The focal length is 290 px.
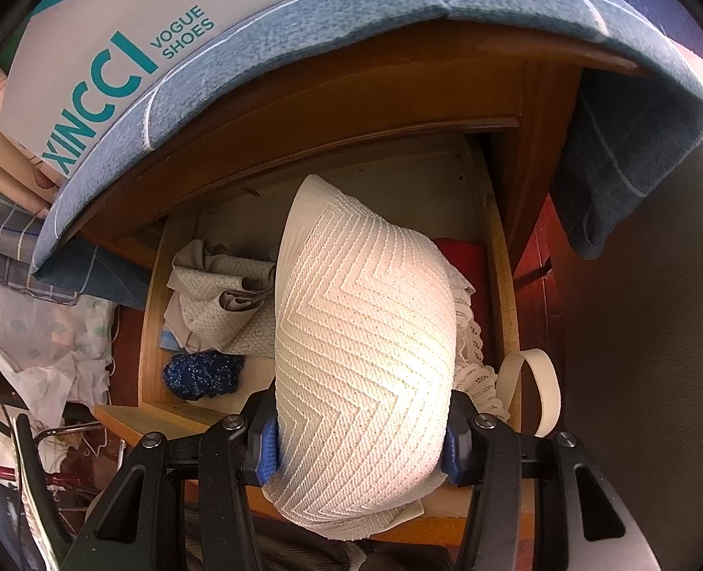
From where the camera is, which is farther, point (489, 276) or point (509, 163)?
point (489, 276)

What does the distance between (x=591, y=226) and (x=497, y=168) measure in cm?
8.0

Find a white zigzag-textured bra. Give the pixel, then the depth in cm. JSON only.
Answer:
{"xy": [365, 340], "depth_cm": 7.8}

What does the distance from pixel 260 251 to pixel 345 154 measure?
0.146 m

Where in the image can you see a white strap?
(542,387)

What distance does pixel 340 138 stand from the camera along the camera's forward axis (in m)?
0.137

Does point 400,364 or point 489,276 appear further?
point 489,276

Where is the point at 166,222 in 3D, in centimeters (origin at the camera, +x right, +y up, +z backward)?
(-23.8, 8.3, -31.1)

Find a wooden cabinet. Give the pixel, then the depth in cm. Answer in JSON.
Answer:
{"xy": [360, 102], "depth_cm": 11.1}

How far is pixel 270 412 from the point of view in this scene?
84 mm

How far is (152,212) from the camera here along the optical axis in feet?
0.649

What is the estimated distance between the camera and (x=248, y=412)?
0.281ft

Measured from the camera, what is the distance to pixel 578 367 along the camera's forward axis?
0.854ft

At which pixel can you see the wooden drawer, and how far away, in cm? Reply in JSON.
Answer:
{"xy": [500, 275], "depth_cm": 16.1}

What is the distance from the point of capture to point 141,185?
0.515ft

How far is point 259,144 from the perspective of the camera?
13.7 centimetres

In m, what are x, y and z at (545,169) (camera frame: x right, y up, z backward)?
(0.117, 0.071, -0.136)

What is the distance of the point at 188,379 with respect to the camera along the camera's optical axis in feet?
0.775

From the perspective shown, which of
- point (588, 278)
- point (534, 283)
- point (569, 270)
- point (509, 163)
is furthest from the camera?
point (534, 283)

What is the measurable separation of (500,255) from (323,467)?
0.510 feet

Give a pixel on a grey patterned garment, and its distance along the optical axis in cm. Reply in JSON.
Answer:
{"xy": [220, 298], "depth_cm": 19.7}

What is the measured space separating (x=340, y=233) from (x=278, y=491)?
90 mm
